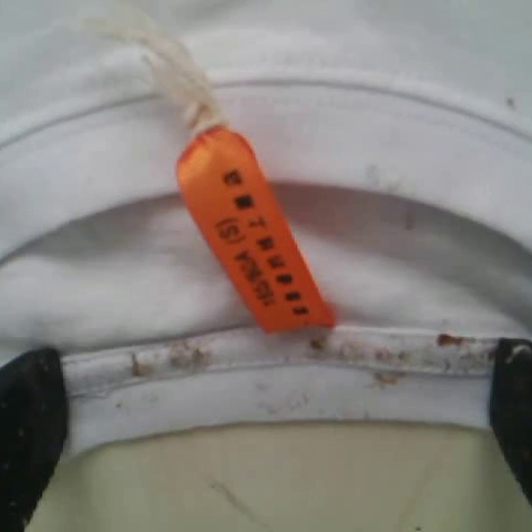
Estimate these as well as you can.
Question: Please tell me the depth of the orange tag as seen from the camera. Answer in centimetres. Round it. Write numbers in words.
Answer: nine centimetres

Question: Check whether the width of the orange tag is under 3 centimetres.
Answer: yes

